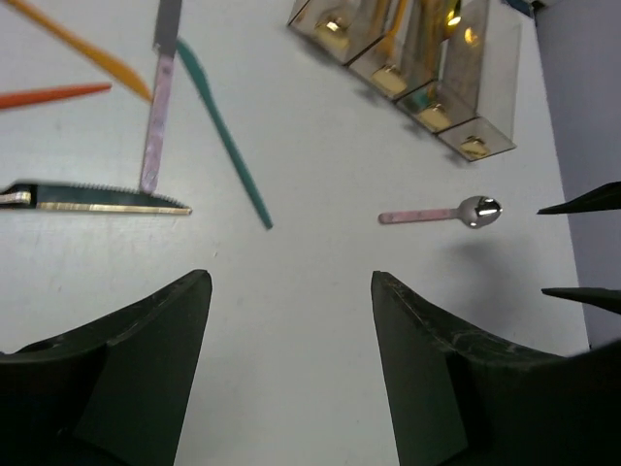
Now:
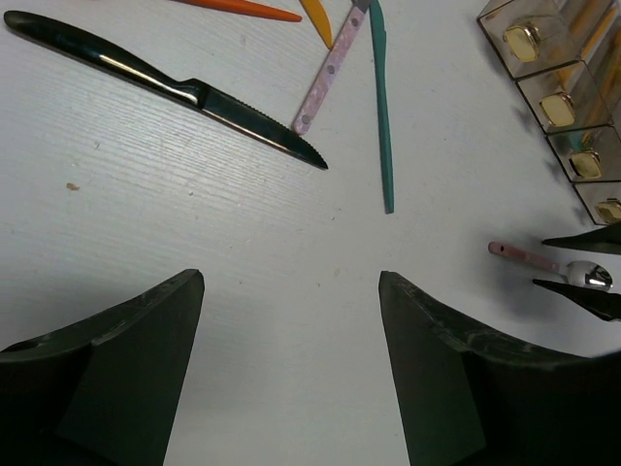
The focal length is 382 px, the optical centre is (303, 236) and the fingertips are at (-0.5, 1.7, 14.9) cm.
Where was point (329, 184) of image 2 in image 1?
[199, 226]
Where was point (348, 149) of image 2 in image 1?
[206, 186]
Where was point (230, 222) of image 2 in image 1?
[112, 301]
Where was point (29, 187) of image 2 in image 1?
out of view
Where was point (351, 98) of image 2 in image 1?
[191, 139]
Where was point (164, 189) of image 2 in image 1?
[29, 296]
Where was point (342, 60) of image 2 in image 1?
[167, 109]
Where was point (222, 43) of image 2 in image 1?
[37, 136]
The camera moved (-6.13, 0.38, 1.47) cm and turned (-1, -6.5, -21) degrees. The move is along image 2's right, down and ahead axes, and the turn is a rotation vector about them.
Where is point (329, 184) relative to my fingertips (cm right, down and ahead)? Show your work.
Same point in image 1: (199, 226)
Lens distortion: small
Corrected for the turn = (199, 226) rotated by (1, 6.5, 21) degrees = (255, 192)
Parallax in x = 255 − 329 = -74 px
Pixels from centre = 255 − 303 = -48 px
Depth = (focal length × move right − pixels from centre × move ahead) ÷ parallax = (382 × (-6.13) − (-48) × 1.47) ÷ (-74) = (-2341.66 − (-70.56)) ÷ (-74) = -2271.1 ÷ (-74) = 30.7 cm
Right of the camera = (x − centre x) × depth ÷ focal length = (329 − 303) × 30.7 ÷ 382 = 2.1 cm
Down from the camera = (y − centre y) × depth ÷ focal length = (184 − 236) × 30.7 ÷ 382 = -4.2 cm
From the fingertips = (right, down, depth) − fingertips = (2.1, -4.2, 30.7) − (-0.5, 1.7, 14.9) = (2.6, -5.9, 15.8) cm
If I closed now, would that point be between the fingertips? no
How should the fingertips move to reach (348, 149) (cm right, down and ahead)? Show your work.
Same point in image 1: (206, 186)
Lens distortion: small
Corrected for the turn = (206, 186) rotated by (1, 6.5, 21) degrees = (275, 157)
Parallax in x = 275 − 348 = -73 px
Pixels from centre = 275 − 303 = -28 px
Depth = (focal length × move right − pixels from centre × move ahead) ÷ parallax = (382 × (-6.13) − (-28) × 1.47) ÷ (-73) = (-2341.66 − (-41.16)) ÷ (-73) = -2300.5 ÷ (-73) = 31.5 cm
Right of the camera = (x − centre x) × depth ÷ focal length = (348 − 303) × 31.5 ÷ 382 = 3.7 cm
Down from the camera = (y − centre y) × depth ÷ focal length = (149 − 236) × 31.5 ÷ 382 = -7.2 cm
From the fingertips = (right, down, depth) − fingertips = (3.7, -7.2, 31.5) − (-0.5, 1.7, 14.9) = (4.2, -8.9, 16.6) cm
If I closed now, would that point be between the fingertips? no
